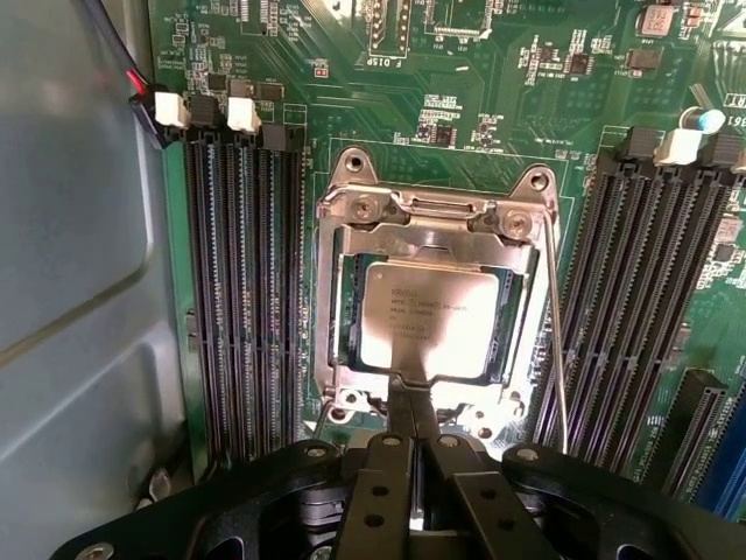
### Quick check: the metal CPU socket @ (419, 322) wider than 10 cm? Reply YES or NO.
NO

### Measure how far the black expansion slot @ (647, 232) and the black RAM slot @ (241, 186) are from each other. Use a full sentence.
A straight line from the black expansion slot @ (647, 232) to the black RAM slot @ (241, 186) would be 12.7 cm long.

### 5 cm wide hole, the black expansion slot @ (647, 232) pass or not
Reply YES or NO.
YES

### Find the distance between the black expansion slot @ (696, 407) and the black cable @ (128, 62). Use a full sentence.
In the real scene, the black expansion slot @ (696, 407) and the black cable @ (128, 62) are separated by 20.3 cm, point to point.

